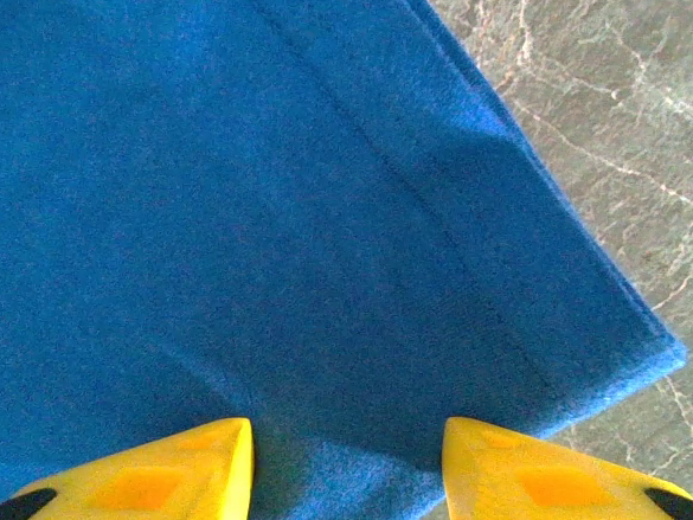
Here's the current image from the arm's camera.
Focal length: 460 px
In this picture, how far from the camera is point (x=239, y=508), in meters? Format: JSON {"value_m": 0.083}
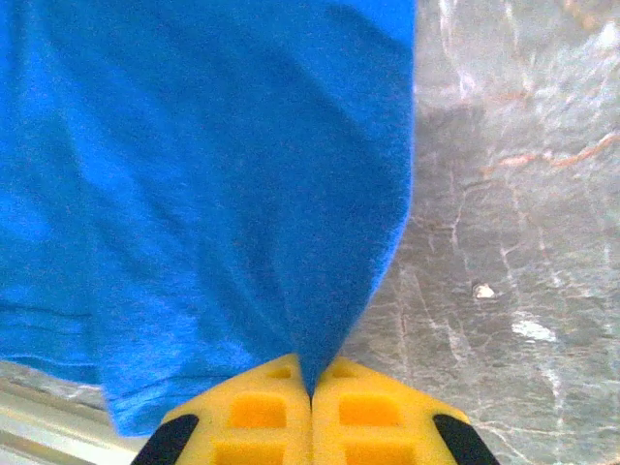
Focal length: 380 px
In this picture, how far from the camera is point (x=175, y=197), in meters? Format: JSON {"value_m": 0.116}
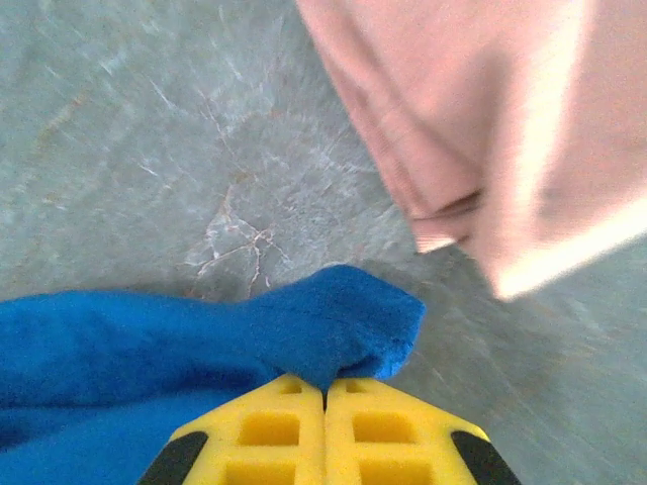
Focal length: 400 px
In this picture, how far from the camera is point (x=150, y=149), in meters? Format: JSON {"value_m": 0.138}
